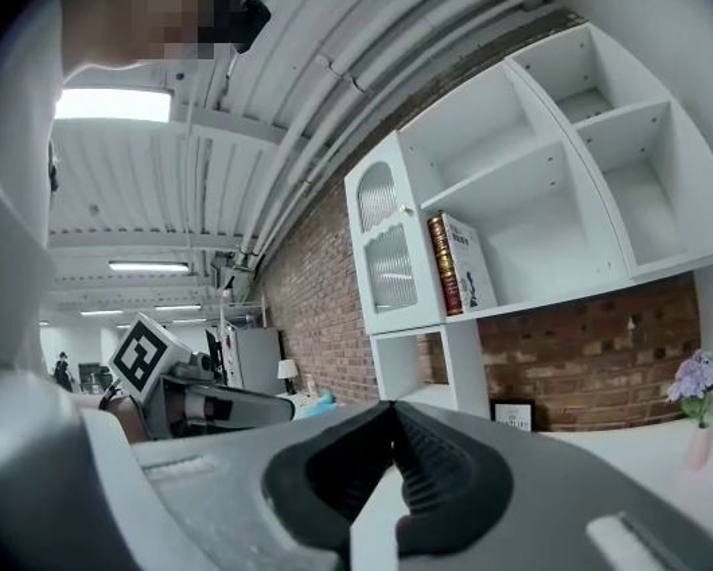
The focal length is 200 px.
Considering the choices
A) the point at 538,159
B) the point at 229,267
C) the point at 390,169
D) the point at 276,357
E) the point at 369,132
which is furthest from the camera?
the point at 229,267

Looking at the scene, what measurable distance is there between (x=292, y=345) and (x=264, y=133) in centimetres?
201.1

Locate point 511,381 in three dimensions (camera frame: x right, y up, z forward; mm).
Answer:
(542, -340, 545)

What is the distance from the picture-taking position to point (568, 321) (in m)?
0.419

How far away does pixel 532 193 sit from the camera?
0.439 metres

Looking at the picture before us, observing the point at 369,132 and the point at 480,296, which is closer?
the point at 480,296

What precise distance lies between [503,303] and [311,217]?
5.776 feet

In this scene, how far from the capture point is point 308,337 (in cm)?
187.2

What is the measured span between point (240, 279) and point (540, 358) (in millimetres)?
4211

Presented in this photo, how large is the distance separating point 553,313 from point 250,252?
3282 mm

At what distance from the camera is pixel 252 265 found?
312.6cm

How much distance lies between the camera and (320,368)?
1691 mm

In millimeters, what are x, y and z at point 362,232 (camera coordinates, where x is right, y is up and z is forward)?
(19, 192, 733)

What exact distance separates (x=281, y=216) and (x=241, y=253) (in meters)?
1.066

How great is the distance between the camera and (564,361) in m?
0.413

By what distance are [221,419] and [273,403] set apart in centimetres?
5.4

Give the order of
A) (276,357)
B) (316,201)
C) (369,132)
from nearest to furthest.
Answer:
(369,132) → (316,201) → (276,357)

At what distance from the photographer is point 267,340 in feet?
7.838

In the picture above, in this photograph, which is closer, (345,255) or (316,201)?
(345,255)

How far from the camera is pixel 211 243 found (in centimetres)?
279.8

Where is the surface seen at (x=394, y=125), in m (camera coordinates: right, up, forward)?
(0.198, 0.980, 1.074)

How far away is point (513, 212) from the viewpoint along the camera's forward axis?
524 mm

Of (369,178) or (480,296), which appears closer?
(480,296)
